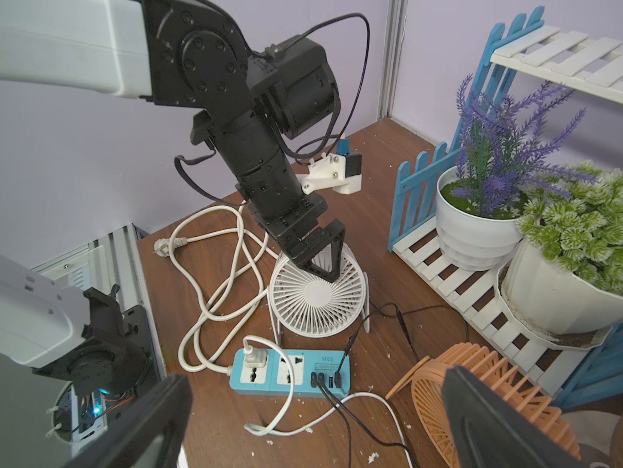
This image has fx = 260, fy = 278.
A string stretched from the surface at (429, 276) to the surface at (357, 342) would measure 0.152 m.
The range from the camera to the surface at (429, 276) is 0.429 m.
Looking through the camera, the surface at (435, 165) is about 0.390 m away.
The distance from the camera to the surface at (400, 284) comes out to 0.444 m.
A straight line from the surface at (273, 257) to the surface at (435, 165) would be 0.305 m long.
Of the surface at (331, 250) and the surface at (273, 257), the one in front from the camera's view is the surface at (331, 250).
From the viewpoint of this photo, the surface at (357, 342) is 0.394 m away.
